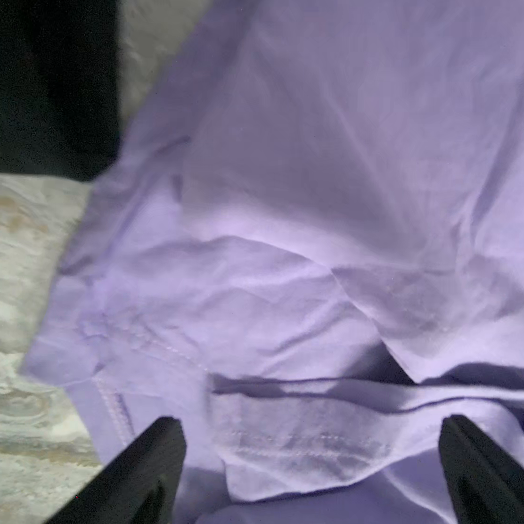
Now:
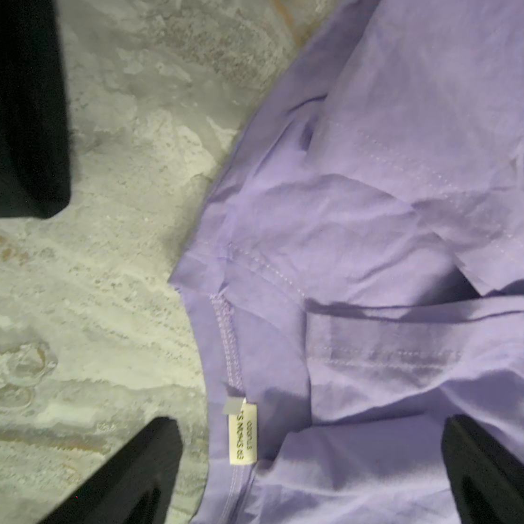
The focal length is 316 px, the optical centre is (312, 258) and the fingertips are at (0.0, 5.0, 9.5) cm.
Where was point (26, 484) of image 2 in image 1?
[36, 500]
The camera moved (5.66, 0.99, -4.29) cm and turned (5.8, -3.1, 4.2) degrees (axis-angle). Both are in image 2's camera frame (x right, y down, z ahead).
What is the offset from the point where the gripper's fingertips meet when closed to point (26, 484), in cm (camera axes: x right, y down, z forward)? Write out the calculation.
Same point in image 1: (36, 500)
Lens distortion: small
Corrected for the turn = (36, 500) rotated by (-5.8, 3.1, -4.2) degrees = (62, 563)
Parallax in y = 563 − 484 = 79 px
Pixels from centre = 563 − 258 = 305 px
Depth = (focal length × move down − pixels from centre × move ahead) / parallax = (316 × 0.99 − 305 × (-4.29)) / 79 = (312.84 − (-1308.45)) / 79 = 1621.29 / 79 = 20.5 cm
Right of the camera ≈ -18.5 cm
Down from the camera ≈ 13.8 cm
Offset = (right, down, depth) − fingertips = (-18.5, 13.8, 20.5) − (0.0, 5.0, 9.5) = (-18.5, 8.8, 11.0) cm
If I closed now, would that point be between the fingertips? no
